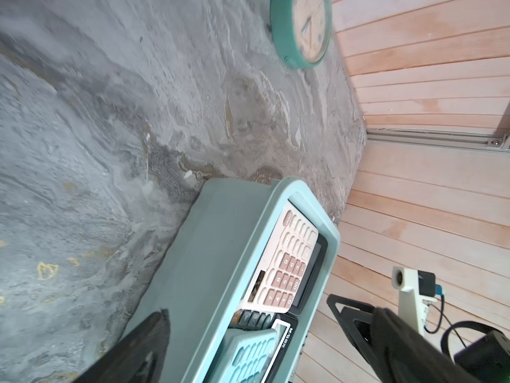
- alignment move for the blue calculator at (240, 361)?
- Needs 0.030 m left and 0.149 m down to point at the blue calculator at (240, 361).
- From where this photo was taken, how far away is the blue calculator at (240, 361)?
- About 0.216 m.
